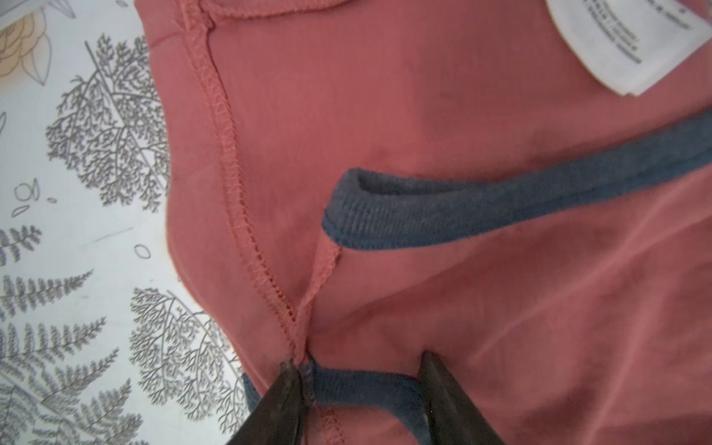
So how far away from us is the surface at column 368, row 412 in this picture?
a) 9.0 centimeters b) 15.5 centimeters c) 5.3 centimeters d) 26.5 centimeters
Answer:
a
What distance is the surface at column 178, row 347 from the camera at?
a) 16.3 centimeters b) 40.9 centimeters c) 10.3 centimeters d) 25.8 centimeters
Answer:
c
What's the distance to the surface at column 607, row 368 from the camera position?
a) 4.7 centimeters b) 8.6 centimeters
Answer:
b
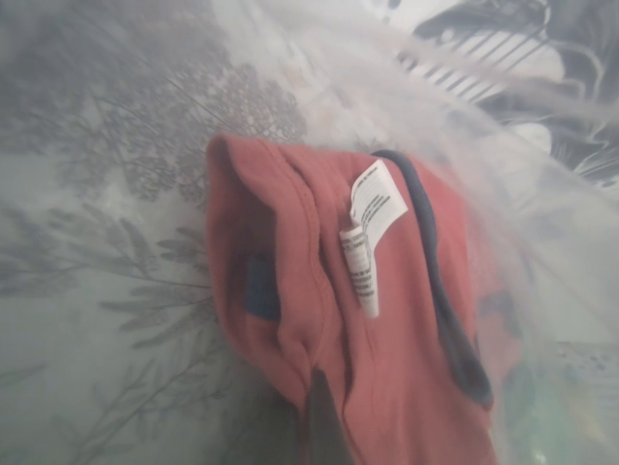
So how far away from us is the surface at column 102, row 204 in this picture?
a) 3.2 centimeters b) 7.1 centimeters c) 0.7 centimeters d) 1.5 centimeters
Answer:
b
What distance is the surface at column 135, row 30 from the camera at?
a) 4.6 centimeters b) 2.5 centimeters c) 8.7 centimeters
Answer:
c
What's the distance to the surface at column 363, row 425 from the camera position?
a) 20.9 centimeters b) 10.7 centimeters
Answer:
b
